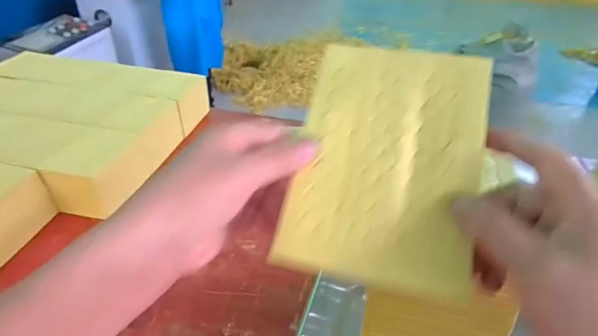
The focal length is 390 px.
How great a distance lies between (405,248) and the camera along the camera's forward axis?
9.27 inches

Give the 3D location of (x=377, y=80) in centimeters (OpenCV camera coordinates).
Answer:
(5.5, -6.1, 27.1)

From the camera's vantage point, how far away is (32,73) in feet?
3.454

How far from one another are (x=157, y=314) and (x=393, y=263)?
48.7cm

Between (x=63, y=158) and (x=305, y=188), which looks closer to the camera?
(x=305, y=188)

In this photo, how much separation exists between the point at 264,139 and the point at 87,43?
2364mm

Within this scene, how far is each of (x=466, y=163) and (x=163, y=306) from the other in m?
0.535

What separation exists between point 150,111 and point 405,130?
2.625 feet

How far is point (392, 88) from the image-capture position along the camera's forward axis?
267 mm

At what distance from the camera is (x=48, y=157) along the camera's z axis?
79.3 centimetres

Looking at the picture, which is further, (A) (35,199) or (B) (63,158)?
(B) (63,158)

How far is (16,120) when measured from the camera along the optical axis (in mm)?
829

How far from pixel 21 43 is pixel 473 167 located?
7.255 feet

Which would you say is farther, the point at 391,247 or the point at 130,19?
the point at 130,19

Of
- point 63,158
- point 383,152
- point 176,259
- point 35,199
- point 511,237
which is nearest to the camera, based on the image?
point 511,237

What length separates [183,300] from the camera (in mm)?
619

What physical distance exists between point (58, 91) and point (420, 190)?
3.273 ft

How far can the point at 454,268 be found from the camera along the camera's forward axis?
22.5 cm

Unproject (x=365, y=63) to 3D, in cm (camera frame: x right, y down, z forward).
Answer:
(4.7, -7.4, 27.7)

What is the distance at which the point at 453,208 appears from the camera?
0.762 ft

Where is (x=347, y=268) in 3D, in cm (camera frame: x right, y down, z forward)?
(3.0, 6.2, 23.8)

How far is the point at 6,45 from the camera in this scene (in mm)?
1781

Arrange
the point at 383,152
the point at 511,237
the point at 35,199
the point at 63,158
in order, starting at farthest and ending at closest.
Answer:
the point at 63,158
the point at 35,199
the point at 383,152
the point at 511,237
